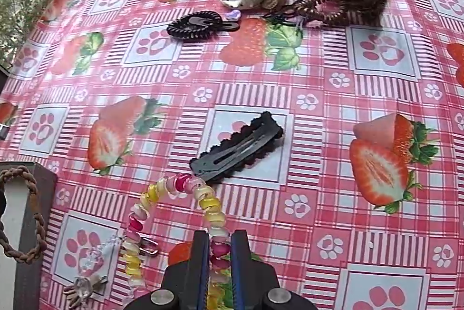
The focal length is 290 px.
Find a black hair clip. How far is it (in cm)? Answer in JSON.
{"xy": [255, 139], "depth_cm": 24.0}
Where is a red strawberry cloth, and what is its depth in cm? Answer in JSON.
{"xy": [405, 184], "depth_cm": 20.1}
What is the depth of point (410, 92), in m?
0.227
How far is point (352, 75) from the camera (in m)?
0.249
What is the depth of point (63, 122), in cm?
31.5
